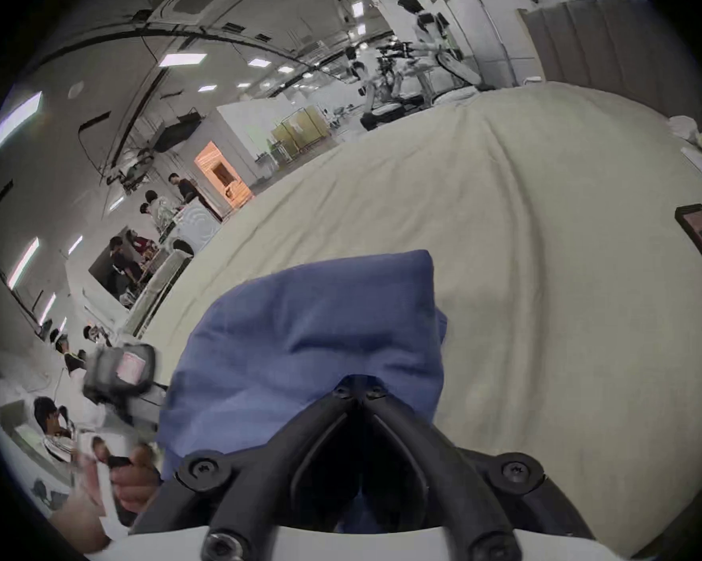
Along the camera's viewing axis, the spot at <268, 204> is 0.714 meters out.
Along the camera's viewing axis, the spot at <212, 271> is 0.521 meters out.
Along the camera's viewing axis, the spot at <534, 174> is 0.165 meters out.
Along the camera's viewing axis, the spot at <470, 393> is 0.093 meters out.
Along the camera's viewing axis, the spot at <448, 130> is 0.376 meters out.
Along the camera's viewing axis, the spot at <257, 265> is 0.349 meters out.
